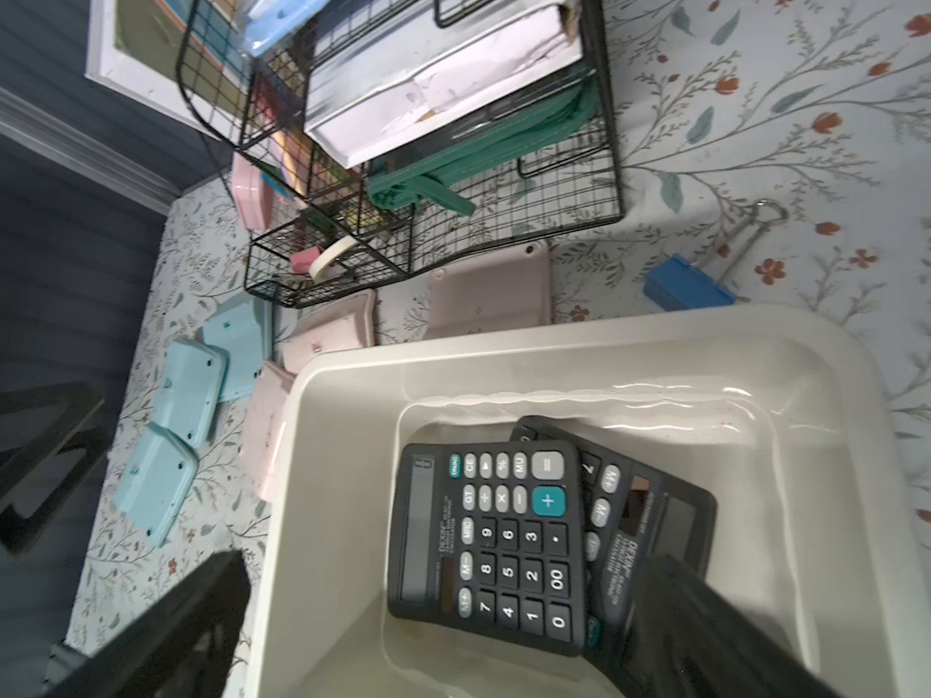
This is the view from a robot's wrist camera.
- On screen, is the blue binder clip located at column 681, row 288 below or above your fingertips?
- Above.
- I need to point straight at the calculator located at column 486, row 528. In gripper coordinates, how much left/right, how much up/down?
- Right by 1.1 inches and down by 6.3 inches.
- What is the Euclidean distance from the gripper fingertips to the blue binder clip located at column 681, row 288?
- 10.8 inches.
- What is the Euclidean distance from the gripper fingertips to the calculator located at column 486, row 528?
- 8.6 inches.
